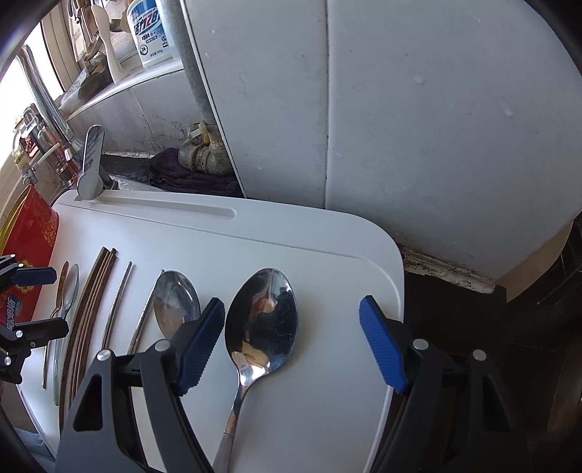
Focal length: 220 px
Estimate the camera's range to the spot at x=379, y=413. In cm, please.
8.9
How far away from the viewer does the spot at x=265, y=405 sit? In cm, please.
9.8
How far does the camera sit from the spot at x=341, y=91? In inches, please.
3.9
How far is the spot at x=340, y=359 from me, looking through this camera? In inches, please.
4.3
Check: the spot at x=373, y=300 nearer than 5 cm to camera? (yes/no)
no
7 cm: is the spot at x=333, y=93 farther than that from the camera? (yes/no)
yes
